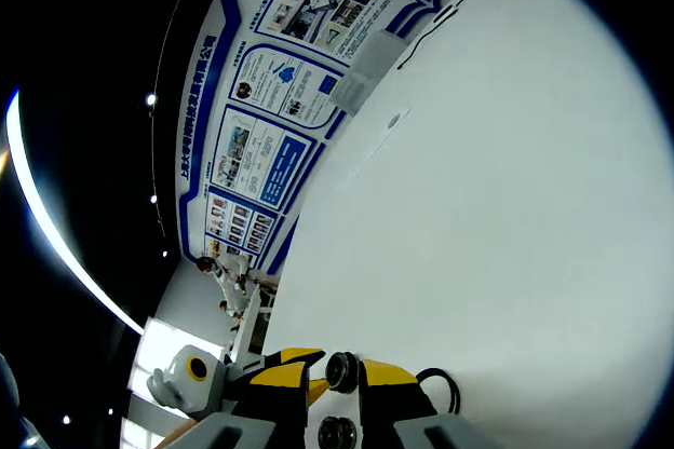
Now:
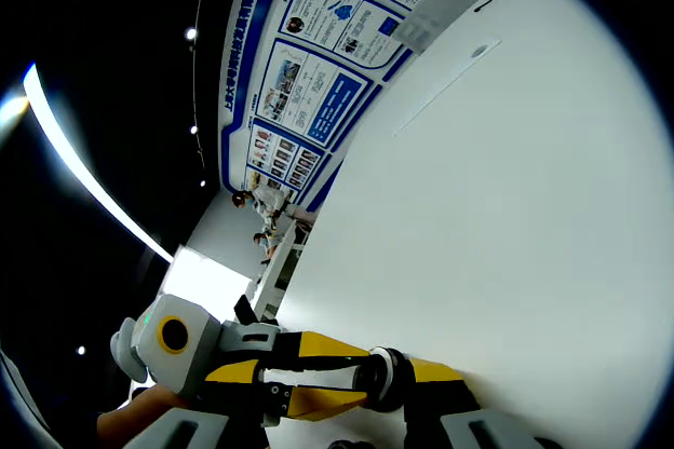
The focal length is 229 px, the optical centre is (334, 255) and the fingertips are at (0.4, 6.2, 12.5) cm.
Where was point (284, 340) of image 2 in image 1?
[271, 359]
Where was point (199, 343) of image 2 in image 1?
[214, 375]
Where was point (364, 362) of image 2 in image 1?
[331, 361]
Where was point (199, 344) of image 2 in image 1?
[214, 376]
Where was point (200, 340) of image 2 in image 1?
[215, 372]
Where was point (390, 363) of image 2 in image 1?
[346, 361]
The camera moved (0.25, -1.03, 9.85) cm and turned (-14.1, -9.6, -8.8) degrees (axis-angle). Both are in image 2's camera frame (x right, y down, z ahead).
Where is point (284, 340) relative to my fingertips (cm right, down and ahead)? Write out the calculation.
In image 1: (271, 359)
Lens distortion: too large to triangulate
Depth by eye ≈ 15.4 cm
Right of the camera ≈ -3.6 cm
Down from the camera ≈ 6.1 cm
From the fingertips = (right, down, depth) − fingertips = (-3.6, 6.1, 15.4) − (0.4, 6.2, 12.5) = (-4.0, -0.1, 2.9) cm
Between the fingers? no
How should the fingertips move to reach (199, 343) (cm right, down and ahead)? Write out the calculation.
In image 1: (214, 375)
Lens distortion: too large to triangulate
Depth by eye ≈ 14.2 cm
Right of the camera ≈ -10.2 cm
Down from the camera ≈ 6.6 cm
From the fingertips = (right, down, depth) − fingertips = (-10.2, 6.6, 14.2) − (0.4, 6.2, 12.5) = (-10.6, 0.4, 1.7) cm
Between the fingers? no
